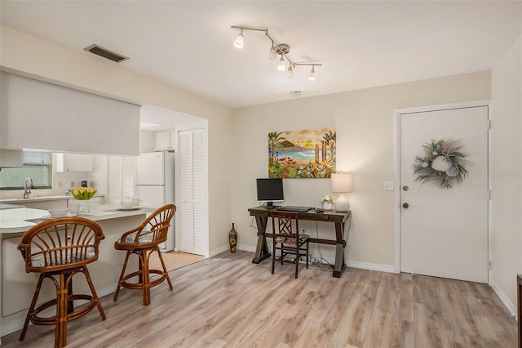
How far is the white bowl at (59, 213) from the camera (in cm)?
254.5
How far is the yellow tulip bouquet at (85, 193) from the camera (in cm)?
290.0
